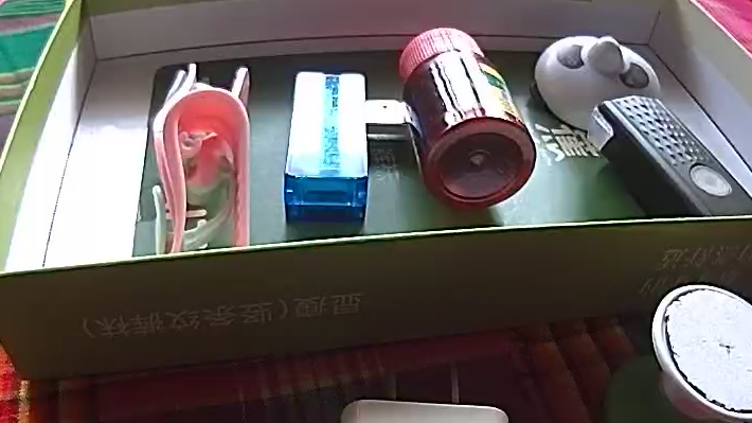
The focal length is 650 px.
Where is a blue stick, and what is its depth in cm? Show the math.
Position in the image: (327, 147)
Opposite edges: (287, 147), (366, 147)
Apparent size = 366 - 287 = 79 px
True size ≈ 2.1 cm
Depth = focal length × true size / apparent size = 650 × 2.1 / 79 = 17.3 cm
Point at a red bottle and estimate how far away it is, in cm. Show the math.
Position in the image: (468, 116)
Opposite edges: (413, 136), (512, 98)
Apparent size = √((512 - 413)² + (136 - 98)²) = 106 px
True size ≈ 2.8 cm
Depth = focal length × true size / apparent size = 650 × 2.8 / 106 = 17.2 cm
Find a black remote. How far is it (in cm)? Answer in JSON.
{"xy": [675, 153], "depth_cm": 17.8}
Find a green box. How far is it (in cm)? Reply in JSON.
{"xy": [421, 291], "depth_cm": 13.8}
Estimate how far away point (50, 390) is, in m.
0.132
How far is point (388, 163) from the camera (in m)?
0.192
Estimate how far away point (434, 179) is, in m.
0.171
